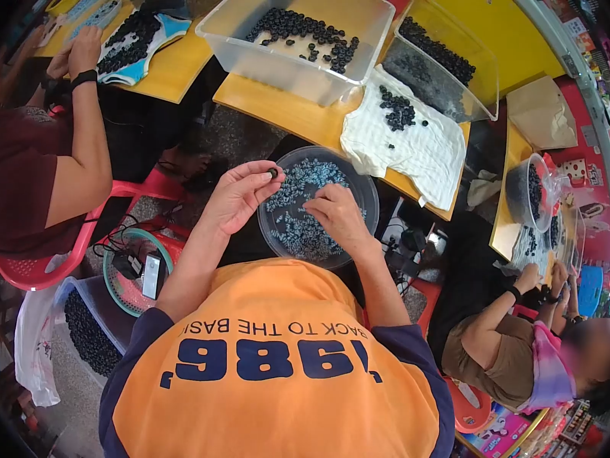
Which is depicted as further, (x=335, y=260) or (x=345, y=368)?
(x=335, y=260)

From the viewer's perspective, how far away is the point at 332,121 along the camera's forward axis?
433mm

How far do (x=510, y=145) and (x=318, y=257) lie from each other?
0.712 metres

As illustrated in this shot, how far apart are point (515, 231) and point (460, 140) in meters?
0.350

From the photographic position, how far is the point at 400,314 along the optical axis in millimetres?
395

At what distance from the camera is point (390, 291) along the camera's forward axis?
1.291 feet

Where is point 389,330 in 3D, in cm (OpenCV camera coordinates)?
(14.1, 17.4, 35.4)

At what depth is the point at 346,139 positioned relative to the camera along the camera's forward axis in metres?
0.432

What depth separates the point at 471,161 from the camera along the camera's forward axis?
1.100 metres

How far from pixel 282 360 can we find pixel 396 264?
27.14 inches

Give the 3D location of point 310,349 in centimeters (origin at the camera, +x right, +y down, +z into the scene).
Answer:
(0.5, 12.9, 22.9)

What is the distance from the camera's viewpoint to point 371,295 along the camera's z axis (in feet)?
1.309

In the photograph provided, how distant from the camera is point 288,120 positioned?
1.386 ft

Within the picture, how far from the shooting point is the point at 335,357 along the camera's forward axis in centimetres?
22.6

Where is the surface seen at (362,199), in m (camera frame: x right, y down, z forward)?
(0.123, -0.062, 0.489)

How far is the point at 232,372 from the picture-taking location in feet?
0.595

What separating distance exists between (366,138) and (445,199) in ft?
0.790

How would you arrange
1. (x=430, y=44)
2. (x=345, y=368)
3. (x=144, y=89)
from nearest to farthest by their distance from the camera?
1. (x=345, y=368)
2. (x=144, y=89)
3. (x=430, y=44)

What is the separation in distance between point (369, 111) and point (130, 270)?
728mm

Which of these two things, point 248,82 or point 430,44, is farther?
point 430,44

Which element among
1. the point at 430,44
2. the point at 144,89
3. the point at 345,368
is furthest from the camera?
the point at 430,44

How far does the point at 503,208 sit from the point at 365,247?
48.3 cm
